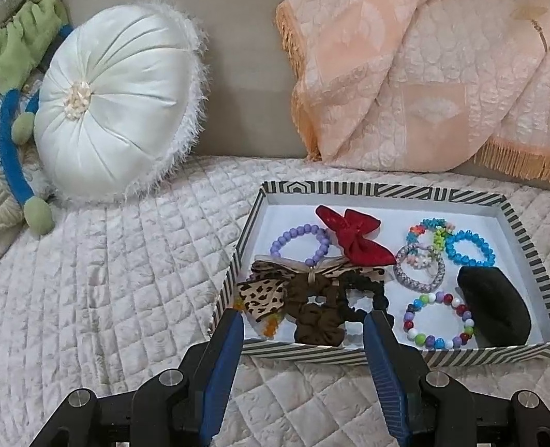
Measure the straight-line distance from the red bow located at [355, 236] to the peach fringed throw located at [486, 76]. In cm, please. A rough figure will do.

That's roughly 32 centimeters.

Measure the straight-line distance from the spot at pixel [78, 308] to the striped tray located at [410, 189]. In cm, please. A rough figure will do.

That's roughly 43 centimeters.

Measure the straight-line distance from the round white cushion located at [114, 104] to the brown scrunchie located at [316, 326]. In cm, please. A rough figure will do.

That's roughly 43 centimeters.

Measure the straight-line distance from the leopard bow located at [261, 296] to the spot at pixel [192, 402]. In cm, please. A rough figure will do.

That's roughly 23 centimeters.

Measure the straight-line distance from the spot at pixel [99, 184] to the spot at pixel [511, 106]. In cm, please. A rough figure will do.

That's roughly 64 centimeters.

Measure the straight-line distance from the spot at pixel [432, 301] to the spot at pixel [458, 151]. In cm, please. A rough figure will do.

That's roughly 26 centimeters.

